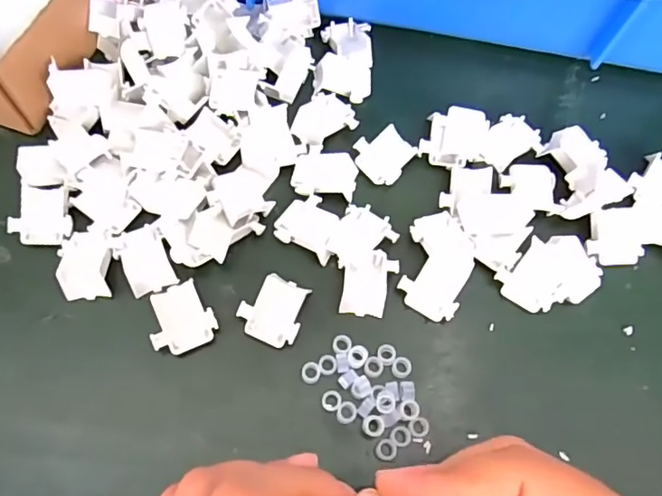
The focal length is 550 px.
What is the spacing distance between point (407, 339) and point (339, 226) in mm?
65

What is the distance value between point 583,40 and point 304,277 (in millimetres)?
212

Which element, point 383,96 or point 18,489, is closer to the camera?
point 18,489

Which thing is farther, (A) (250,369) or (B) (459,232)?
(B) (459,232)

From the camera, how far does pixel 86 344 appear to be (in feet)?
0.839

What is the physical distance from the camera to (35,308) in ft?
0.852

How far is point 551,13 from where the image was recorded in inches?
12.19

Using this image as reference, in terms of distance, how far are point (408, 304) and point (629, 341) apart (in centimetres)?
11.1

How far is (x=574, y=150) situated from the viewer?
0.293m

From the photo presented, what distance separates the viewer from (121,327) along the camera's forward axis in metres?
0.259

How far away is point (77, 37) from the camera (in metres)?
0.299

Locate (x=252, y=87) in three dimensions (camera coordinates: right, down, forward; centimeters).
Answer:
(-4.3, -8.9, 29.9)

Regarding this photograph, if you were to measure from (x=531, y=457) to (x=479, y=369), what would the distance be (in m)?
0.088

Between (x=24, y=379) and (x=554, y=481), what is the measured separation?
0.729 feet

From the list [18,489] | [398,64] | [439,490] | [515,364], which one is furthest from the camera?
[398,64]

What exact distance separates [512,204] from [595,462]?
0.415ft

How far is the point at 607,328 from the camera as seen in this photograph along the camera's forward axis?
27.4 centimetres

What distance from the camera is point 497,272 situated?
274mm

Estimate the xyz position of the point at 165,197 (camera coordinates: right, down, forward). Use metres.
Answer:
(-0.083, -0.025, 0.272)

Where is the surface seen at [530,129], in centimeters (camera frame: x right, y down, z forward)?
(11.2, -6.7, 30.8)

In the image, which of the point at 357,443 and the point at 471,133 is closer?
the point at 357,443

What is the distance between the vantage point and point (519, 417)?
25.4 cm

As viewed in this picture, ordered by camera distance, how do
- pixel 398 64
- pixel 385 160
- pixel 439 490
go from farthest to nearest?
pixel 398 64
pixel 385 160
pixel 439 490
